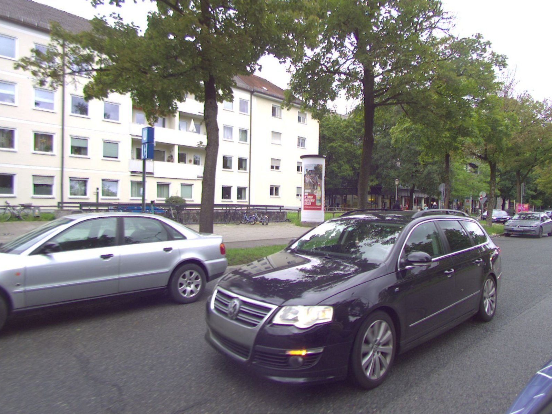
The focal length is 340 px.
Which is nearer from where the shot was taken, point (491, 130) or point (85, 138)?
point (491, 130)

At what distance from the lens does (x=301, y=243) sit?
14.7 ft

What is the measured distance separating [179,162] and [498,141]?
23802 millimetres

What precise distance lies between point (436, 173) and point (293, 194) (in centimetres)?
1641

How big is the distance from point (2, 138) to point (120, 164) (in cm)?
751

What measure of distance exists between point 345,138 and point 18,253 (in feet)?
153

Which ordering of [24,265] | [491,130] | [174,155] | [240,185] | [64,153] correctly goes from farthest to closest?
1. [240,185]
2. [174,155]
3. [64,153]
4. [491,130]
5. [24,265]

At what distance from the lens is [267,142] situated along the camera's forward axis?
37.5 meters

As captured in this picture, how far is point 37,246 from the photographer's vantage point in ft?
13.7

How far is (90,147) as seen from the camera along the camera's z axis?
84.5 feet

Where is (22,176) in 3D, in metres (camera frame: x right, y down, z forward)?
(-17.16, -1.99, 23.01)

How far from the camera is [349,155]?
4660 centimetres

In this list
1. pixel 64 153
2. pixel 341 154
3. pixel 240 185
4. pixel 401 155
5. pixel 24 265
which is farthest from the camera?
pixel 341 154

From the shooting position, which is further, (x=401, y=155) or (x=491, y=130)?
(x=401, y=155)

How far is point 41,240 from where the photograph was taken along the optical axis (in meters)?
4.15

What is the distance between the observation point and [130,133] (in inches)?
1090

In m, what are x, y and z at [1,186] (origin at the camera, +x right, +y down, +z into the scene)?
(-18.07, -1.29, 22.45)

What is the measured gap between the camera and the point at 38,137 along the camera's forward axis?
23.8 meters

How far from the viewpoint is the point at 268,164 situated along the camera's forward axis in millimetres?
37743

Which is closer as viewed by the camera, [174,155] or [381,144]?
[174,155]

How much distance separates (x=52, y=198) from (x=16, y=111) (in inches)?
234

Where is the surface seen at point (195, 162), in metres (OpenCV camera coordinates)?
(-8.31, -4.42, 35.31)

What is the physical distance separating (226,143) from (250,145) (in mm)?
3026
